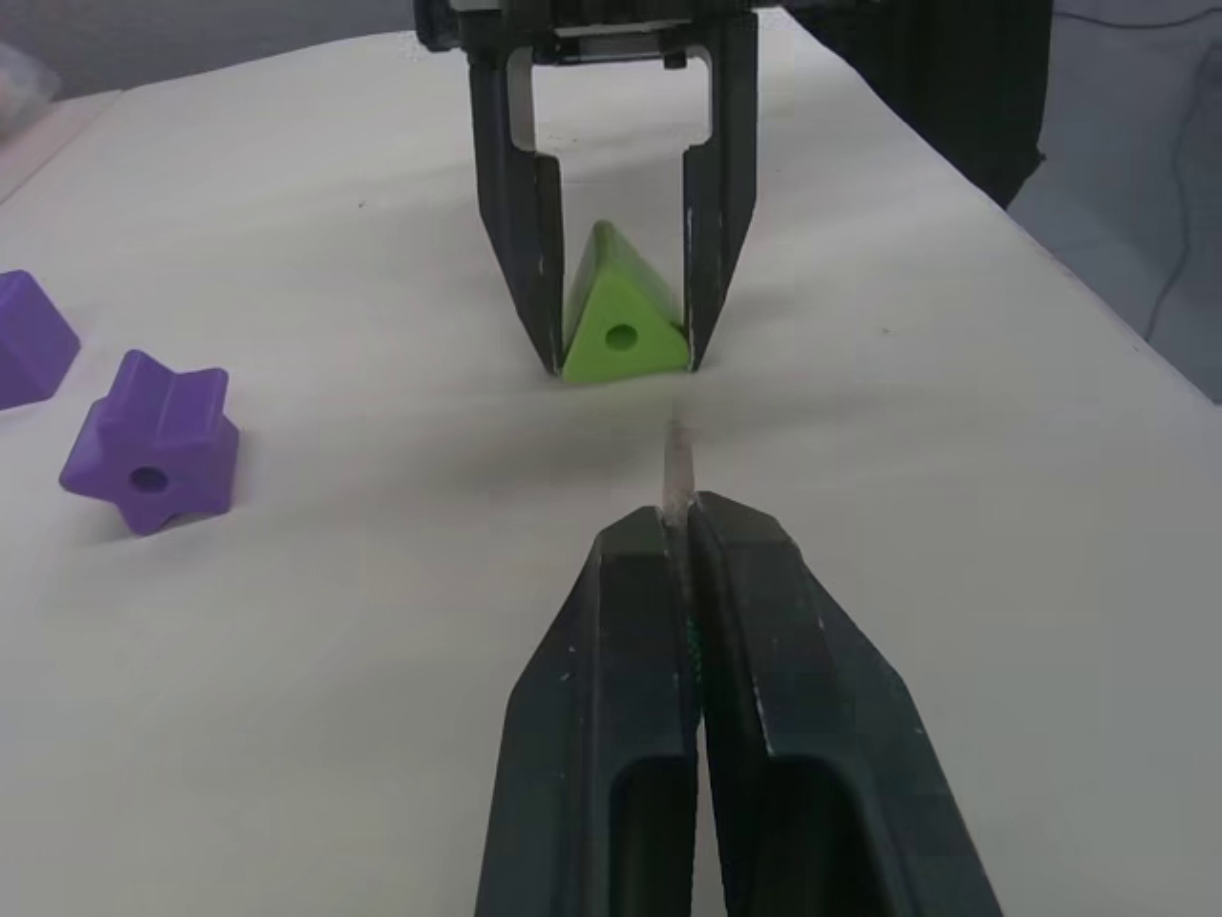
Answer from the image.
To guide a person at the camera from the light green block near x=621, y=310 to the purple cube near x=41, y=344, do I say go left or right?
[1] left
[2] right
1
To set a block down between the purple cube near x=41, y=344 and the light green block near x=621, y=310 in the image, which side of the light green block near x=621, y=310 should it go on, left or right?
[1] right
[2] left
2
